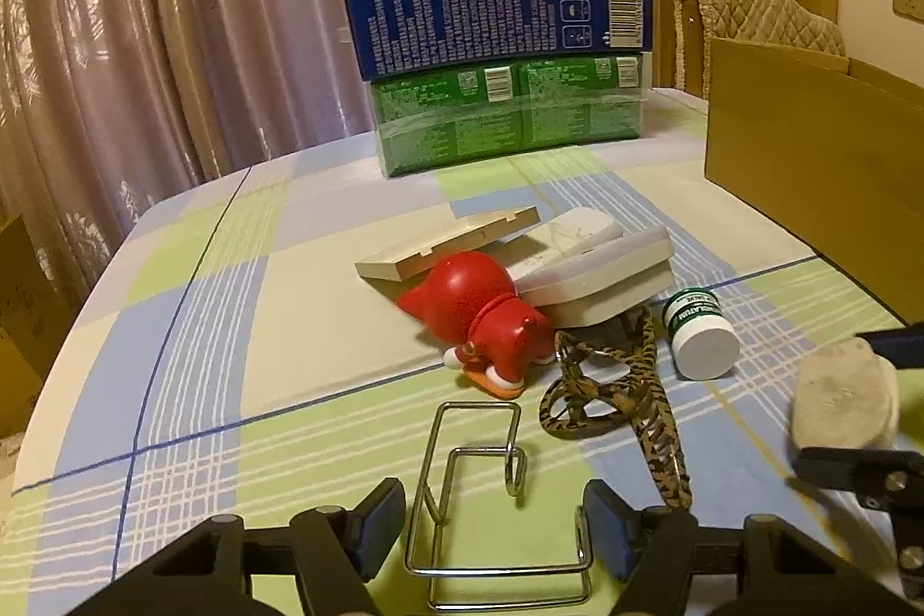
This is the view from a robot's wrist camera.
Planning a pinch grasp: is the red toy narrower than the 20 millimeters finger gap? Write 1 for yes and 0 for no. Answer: 0
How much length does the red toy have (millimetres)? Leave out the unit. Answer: 65
